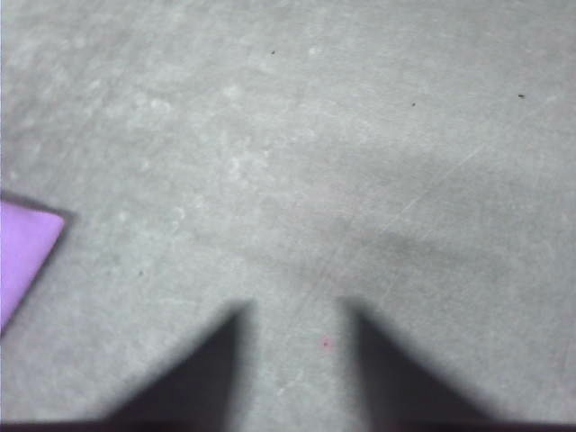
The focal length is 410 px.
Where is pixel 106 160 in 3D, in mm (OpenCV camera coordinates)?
(-174, -50, 376)

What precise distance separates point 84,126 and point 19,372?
22.2 cm

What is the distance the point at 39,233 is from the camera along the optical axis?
337 mm

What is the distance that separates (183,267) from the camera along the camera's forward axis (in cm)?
32.9

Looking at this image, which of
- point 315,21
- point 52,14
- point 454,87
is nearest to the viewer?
point 454,87

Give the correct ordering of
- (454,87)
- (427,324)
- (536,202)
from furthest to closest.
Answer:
(454,87) > (536,202) > (427,324)

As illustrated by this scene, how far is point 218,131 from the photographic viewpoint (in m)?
0.372

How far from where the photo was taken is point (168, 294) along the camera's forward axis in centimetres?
32.3

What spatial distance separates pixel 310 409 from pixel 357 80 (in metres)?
0.277

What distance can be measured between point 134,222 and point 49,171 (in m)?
0.106

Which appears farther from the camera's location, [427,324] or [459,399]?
[427,324]

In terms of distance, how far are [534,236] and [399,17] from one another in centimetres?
23.7

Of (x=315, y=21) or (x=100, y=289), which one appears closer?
(x=100, y=289)

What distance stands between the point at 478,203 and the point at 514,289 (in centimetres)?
6.8

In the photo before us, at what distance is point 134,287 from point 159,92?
19.1 centimetres

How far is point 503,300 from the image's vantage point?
11.41 inches

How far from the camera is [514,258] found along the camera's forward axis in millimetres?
299

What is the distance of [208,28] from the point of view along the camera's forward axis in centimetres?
42.0

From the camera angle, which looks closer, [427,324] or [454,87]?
[427,324]

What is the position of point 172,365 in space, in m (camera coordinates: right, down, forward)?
(-0.026, 0.031, 0.085)

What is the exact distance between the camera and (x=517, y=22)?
1.226 ft

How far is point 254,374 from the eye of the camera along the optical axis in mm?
293

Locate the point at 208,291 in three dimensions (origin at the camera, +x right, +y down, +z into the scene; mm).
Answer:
(-69, 60, 320)
